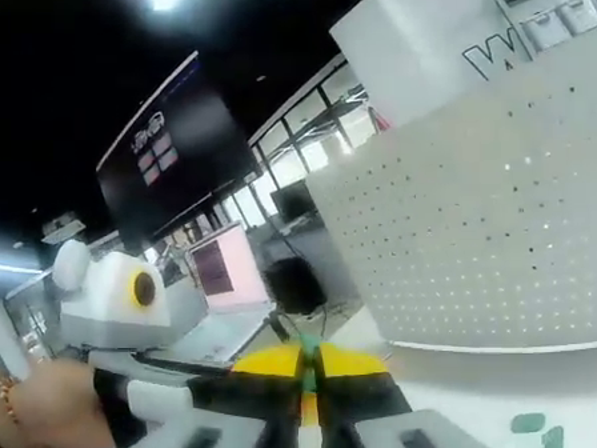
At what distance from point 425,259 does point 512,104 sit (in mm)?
239

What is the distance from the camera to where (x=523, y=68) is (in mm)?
173

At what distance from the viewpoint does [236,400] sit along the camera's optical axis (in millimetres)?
63

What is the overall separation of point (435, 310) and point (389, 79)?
8.612ft

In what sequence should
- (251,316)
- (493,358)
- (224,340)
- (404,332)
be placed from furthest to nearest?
1. (251,316)
2. (224,340)
3. (404,332)
4. (493,358)

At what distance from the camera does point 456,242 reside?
319 millimetres

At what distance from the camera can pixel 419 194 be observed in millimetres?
332

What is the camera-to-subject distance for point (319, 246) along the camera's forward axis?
257.0 centimetres

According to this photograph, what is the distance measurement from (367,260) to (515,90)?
0.342m

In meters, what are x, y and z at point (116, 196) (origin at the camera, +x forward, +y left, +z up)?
(0.786, 0.598, 0.083)

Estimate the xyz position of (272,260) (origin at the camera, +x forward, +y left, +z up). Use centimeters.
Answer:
(314.1, 29.0, -41.2)

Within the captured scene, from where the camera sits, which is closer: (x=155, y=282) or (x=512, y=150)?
(x=155, y=282)

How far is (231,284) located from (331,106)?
148.48 inches

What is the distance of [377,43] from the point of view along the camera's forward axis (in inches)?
90.35

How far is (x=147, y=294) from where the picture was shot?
16.6cm

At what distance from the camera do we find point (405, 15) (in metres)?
2.071

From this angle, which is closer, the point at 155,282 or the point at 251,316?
the point at 155,282
